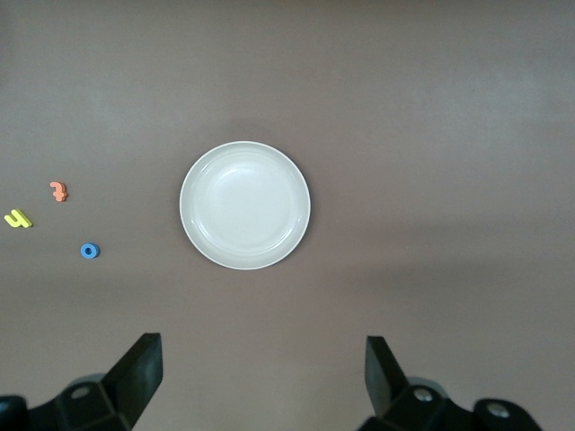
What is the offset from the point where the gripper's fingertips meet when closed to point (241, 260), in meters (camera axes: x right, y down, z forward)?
(-0.067, 0.010, 0.392)

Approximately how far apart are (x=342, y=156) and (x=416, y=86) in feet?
0.505

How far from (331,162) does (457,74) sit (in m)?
0.234

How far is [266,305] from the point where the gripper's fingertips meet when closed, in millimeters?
431

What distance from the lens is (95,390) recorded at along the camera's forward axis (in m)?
0.108

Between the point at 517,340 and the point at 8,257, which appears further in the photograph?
the point at 517,340

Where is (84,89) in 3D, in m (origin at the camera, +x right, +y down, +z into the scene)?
(-0.311, -0.193, 0.520)

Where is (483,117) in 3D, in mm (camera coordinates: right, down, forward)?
(303, -156, 539)

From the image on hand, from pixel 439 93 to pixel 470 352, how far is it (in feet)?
1.449

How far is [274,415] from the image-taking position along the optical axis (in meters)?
0.618

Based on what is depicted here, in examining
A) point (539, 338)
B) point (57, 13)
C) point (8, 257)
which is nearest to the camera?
point (57, 13)

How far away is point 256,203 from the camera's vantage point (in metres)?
0.550

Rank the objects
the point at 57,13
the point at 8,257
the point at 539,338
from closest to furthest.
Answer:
the point at 57,13 < the point at 8,257 < the point at 539,338

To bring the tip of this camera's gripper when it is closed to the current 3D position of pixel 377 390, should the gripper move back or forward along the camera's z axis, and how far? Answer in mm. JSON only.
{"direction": "back", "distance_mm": 36}

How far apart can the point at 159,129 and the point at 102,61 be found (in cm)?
12.7

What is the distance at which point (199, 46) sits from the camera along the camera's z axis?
0.514 m

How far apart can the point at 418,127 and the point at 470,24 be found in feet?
0.549

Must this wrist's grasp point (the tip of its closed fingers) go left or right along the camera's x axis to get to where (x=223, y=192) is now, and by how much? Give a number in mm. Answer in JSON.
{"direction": "left", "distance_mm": 93}

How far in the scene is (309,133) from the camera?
1.766ft

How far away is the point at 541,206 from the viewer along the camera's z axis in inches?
22.24

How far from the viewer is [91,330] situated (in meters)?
0.587

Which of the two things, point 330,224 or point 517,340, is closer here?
point 330,224

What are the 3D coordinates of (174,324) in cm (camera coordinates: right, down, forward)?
(-19.5, 18.3, 58.8)

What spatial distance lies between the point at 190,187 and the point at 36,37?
0.312 metres

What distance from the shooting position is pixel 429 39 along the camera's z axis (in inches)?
20.43

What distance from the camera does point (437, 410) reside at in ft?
0.320
